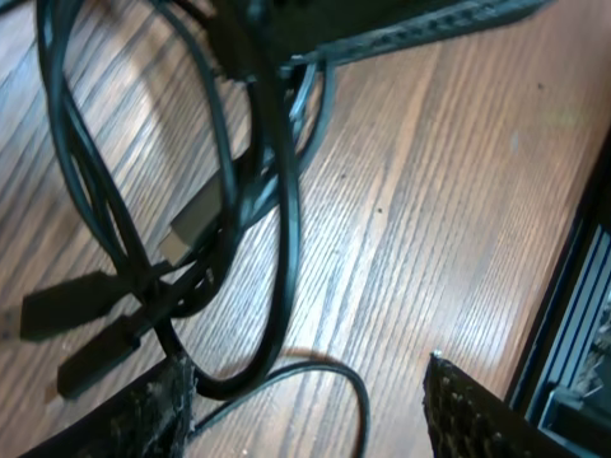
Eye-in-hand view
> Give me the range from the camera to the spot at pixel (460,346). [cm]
28.1 centimeters
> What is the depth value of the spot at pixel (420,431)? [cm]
27.2 centimeters
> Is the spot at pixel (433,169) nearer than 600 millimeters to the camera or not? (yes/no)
yes
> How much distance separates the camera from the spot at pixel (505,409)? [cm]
6.7 centimeters
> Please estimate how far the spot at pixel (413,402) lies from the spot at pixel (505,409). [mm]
216 millimeters
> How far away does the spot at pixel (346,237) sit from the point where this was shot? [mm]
217 millimeters
